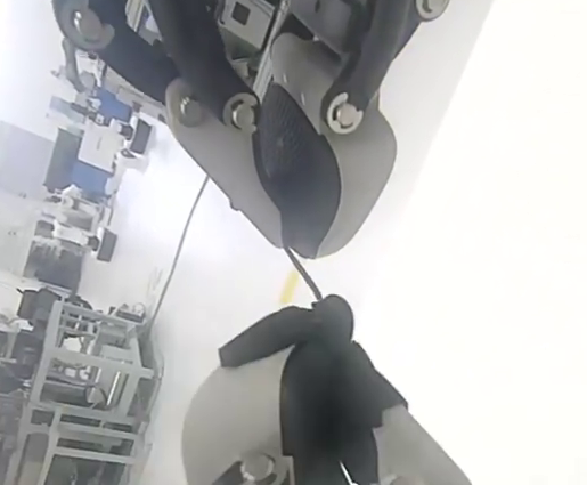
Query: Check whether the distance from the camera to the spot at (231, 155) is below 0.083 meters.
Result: No
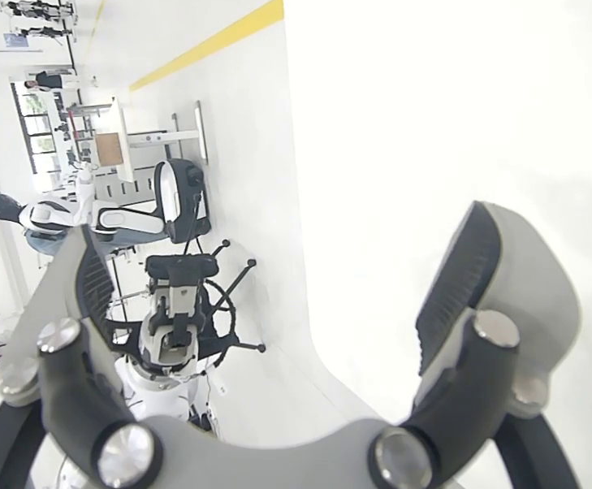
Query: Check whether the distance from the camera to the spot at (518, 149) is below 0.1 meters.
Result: No
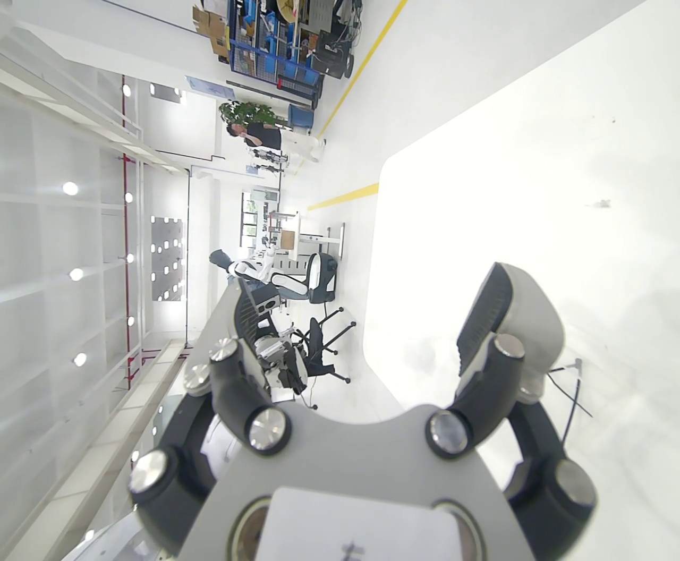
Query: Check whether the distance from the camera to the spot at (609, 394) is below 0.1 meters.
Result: No
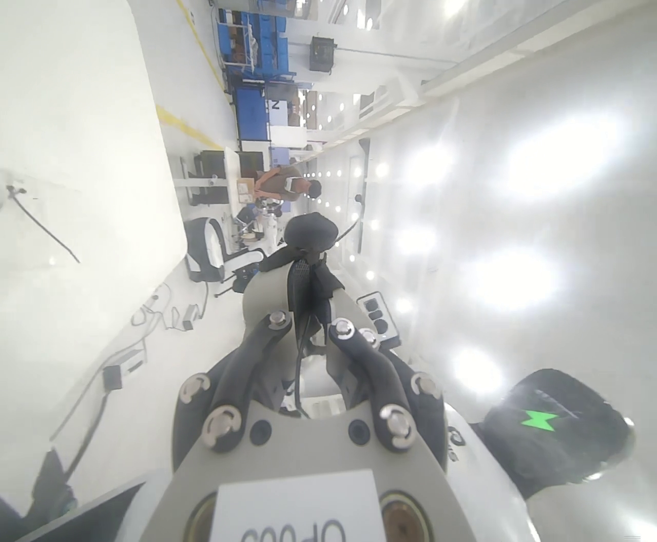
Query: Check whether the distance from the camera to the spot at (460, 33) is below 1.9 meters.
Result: No
